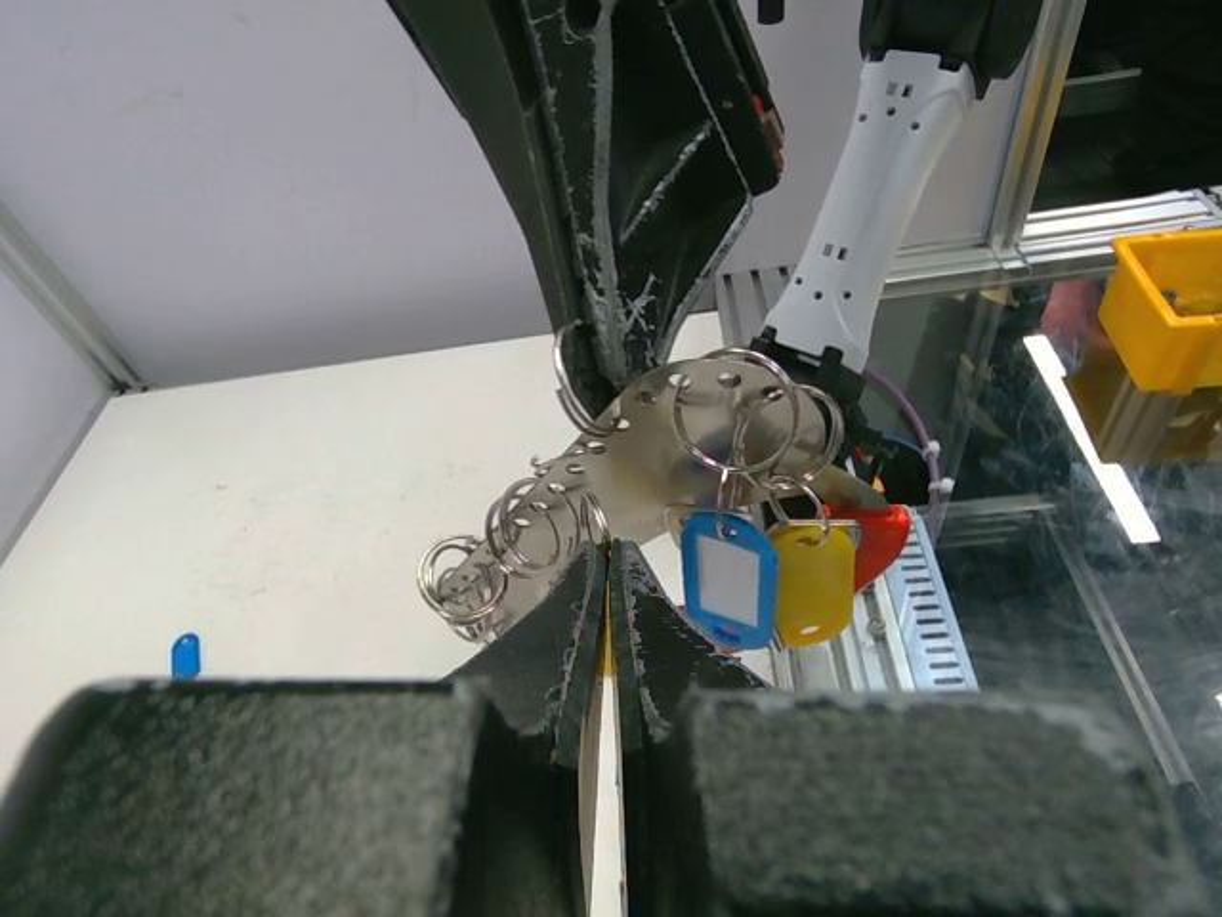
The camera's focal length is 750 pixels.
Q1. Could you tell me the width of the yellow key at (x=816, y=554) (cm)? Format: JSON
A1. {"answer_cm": 1.4}

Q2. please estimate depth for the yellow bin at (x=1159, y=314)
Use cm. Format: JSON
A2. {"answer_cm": 55.8}

